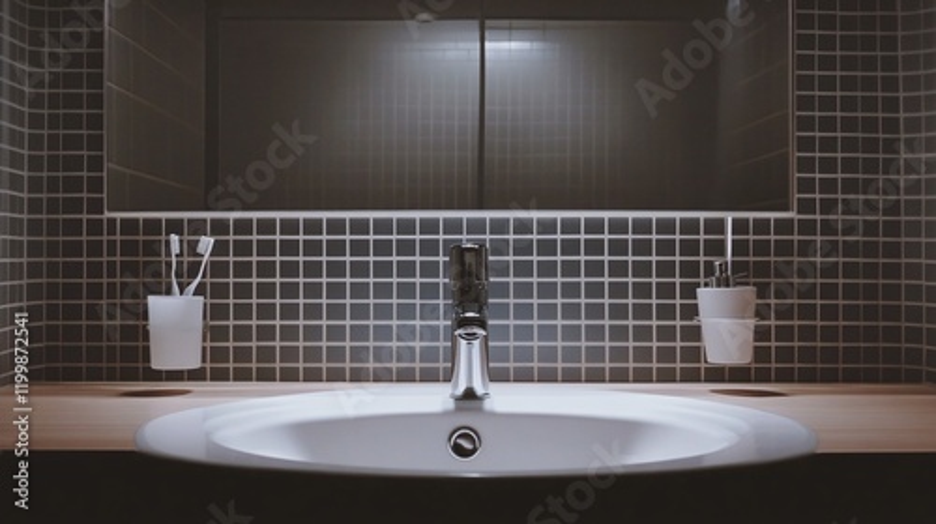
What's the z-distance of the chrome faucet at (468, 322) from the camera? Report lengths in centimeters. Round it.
155
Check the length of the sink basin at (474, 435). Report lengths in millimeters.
723
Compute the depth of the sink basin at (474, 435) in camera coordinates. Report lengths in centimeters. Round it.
150
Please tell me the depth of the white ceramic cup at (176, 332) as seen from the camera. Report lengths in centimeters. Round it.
161
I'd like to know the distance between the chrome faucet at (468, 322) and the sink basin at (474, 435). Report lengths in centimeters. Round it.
13
